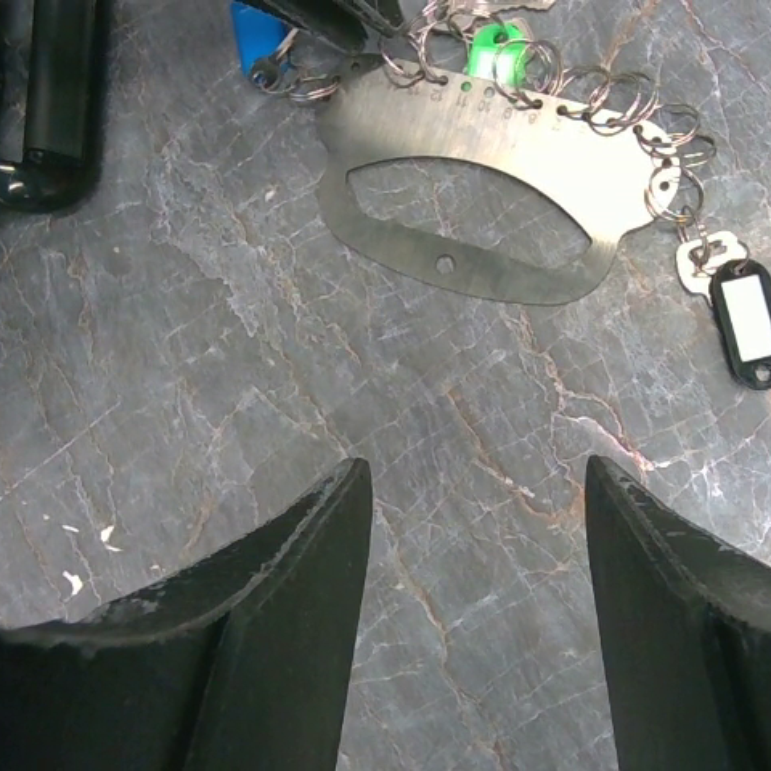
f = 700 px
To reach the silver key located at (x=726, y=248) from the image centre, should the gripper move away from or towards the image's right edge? towards
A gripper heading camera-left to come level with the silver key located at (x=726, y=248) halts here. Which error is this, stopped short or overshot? overshot
